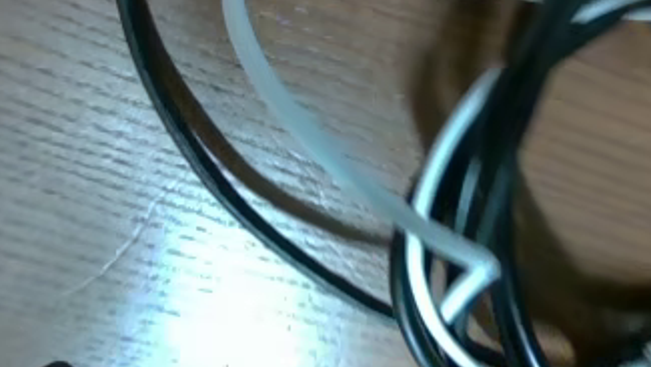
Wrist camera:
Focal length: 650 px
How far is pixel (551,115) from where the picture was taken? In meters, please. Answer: around 0.154 m
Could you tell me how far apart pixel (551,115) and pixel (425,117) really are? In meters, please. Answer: around 0.031 m
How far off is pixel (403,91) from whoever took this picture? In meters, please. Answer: around 0.151 m
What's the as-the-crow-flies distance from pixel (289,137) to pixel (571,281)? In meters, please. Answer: around 0.087 m
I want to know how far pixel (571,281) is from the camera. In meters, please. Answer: around 0.174 m
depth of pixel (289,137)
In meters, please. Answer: around 0.155 m
